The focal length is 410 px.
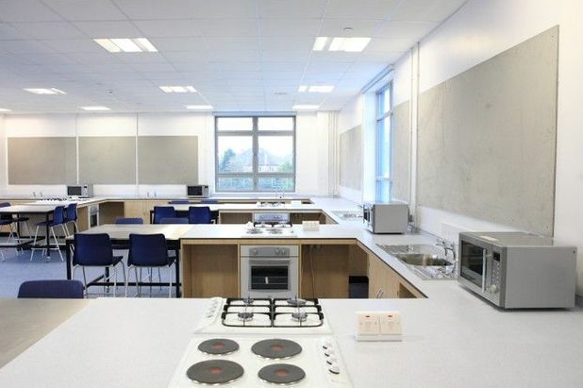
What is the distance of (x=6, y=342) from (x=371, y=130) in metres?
6.61

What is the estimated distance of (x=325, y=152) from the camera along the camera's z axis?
10.4 metres

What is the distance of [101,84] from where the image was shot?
6.74m

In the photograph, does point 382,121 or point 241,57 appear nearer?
point 241,57

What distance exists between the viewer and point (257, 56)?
5.21 metres

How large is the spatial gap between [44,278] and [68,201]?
3.42m

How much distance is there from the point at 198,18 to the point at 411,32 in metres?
2.21

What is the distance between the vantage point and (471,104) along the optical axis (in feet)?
11.2

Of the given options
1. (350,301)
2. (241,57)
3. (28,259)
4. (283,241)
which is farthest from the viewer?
(28,259)

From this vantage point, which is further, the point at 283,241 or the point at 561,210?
the point at 283,241

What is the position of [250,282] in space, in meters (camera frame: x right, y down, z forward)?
(-0.44, 0.93, 4.31)

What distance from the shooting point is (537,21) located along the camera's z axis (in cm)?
262

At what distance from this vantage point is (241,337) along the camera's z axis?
5.29ft

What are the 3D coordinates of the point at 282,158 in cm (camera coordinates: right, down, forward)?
(-24, -93, 1061)

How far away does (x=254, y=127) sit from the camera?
10.5 m

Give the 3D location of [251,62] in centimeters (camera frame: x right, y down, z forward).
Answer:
(-55, -178, 554)

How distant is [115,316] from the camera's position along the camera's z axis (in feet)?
6.15

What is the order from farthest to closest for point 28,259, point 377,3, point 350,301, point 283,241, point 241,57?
point 28,259 → point 241,57 → point 283,241 → point 377,3 → point 350,301

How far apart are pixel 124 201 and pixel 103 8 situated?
6831 mm

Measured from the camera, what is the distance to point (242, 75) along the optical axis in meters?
6.26

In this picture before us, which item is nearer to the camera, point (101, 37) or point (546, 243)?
point (546, 243)

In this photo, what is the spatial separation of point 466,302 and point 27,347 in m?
2.07

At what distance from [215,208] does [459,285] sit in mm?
5682
